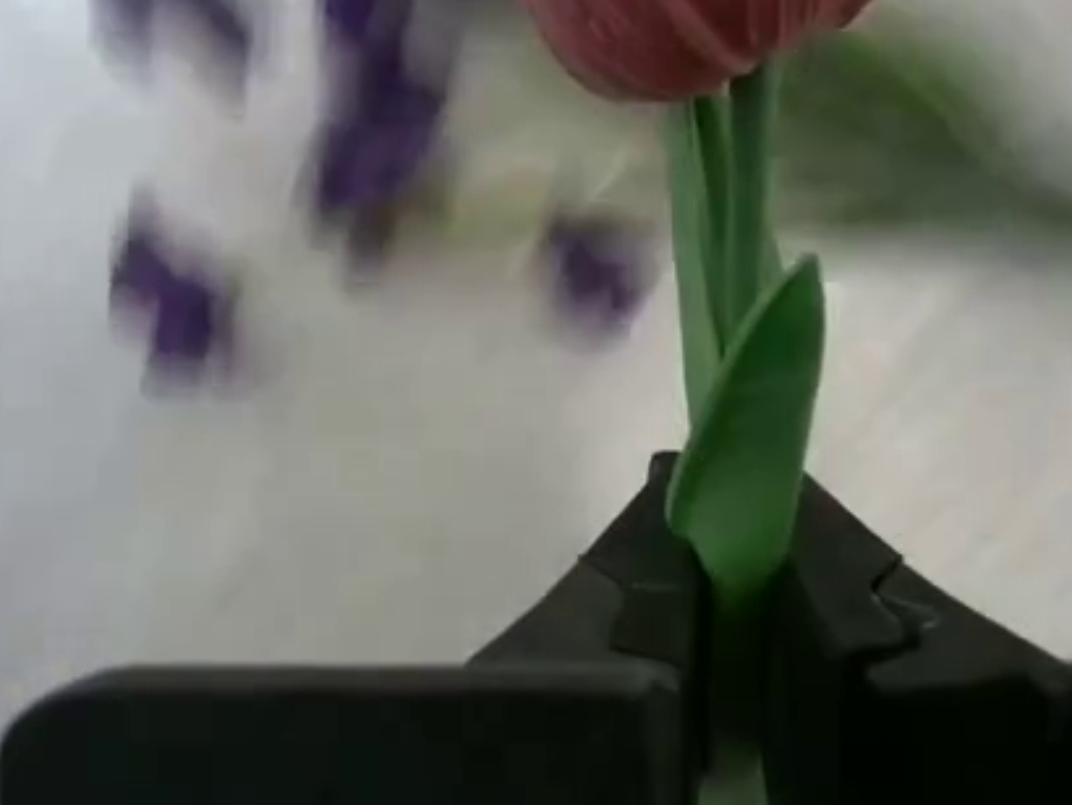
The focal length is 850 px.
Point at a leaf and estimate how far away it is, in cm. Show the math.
Position in the image: (730, 505)
Endpoints: (698, 417), (806, 437)
Size in pixels = √((806 − 698)² + (437 − 417)²) = 110 px
Real size ≈ 1.1 cm
Depth = focal length × real size ÷ size in pixels = 850 × 1.1 ÷ 110 = 8.5 cm
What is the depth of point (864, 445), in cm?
20.1
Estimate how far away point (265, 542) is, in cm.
17.3
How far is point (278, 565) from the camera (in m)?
0.173
